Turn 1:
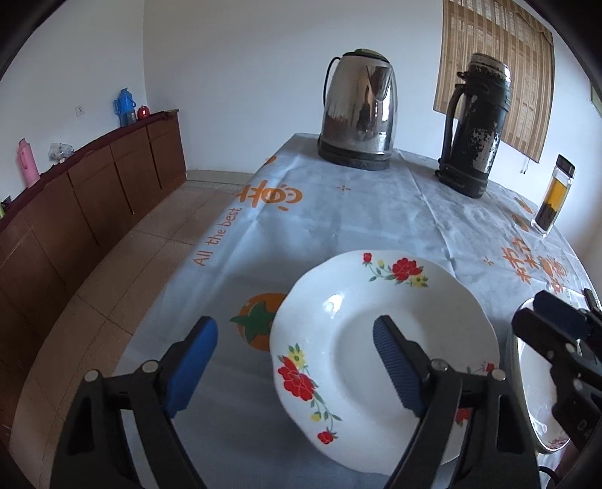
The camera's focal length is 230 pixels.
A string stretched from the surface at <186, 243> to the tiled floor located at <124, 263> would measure 48.5 cm.
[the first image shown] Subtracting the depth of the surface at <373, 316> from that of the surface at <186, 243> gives 125.2 cm.
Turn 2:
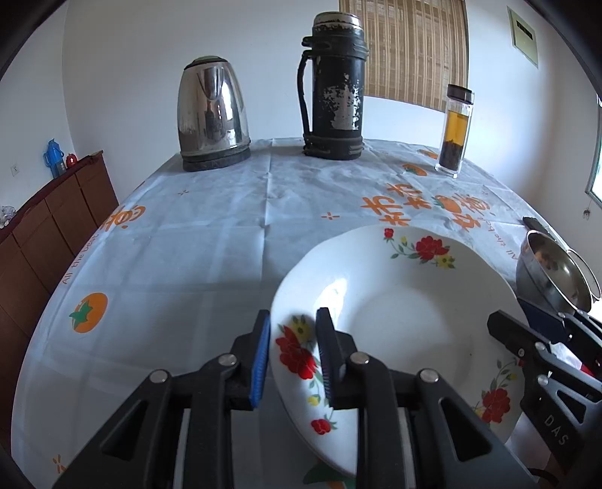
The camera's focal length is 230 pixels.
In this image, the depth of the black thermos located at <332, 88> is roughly 34.1 cm.
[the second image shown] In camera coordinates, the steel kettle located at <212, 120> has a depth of 37.1 cm.
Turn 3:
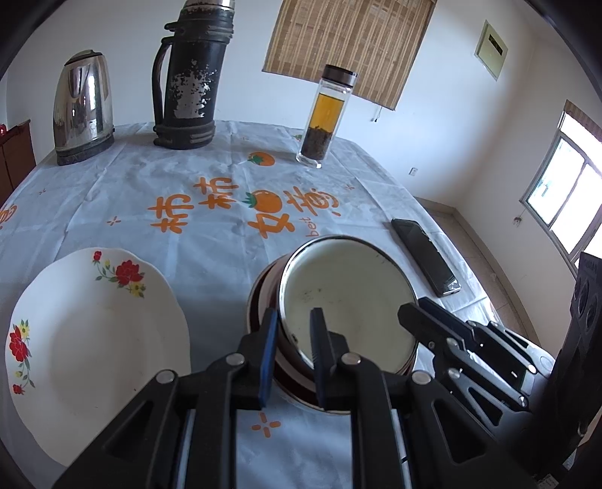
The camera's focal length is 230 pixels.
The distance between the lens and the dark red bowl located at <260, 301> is 13.1 cm.
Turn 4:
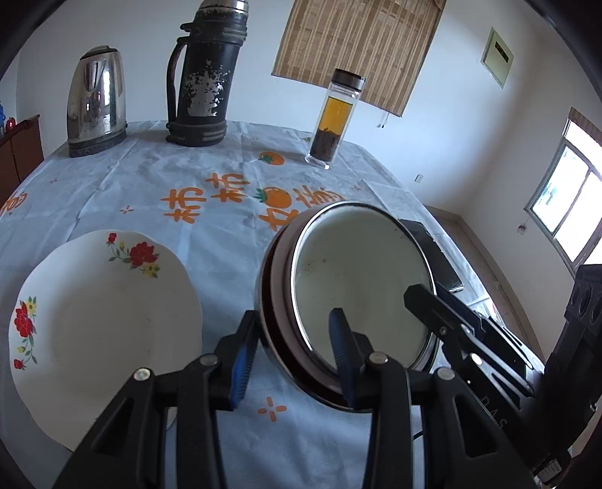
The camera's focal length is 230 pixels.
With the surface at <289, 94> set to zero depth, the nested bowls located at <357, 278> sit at -123.2 cm.
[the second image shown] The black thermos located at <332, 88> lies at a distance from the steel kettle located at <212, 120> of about 23.8 cm.
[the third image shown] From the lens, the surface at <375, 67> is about 127.3 cm away.
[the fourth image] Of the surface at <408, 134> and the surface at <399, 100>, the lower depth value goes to the surface at <399, 100>.
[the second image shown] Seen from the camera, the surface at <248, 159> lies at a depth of 44.5 cm.
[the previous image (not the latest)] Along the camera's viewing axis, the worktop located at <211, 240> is 24.1 cm out.
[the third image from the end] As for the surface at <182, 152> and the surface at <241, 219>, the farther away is the surface at <182, 152>.
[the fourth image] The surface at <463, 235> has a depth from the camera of 254.6 cm.
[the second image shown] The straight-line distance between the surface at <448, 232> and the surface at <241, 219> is 26.1 cm.
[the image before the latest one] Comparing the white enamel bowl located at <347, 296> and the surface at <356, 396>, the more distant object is the white enamel bowl located at <347, 296>.
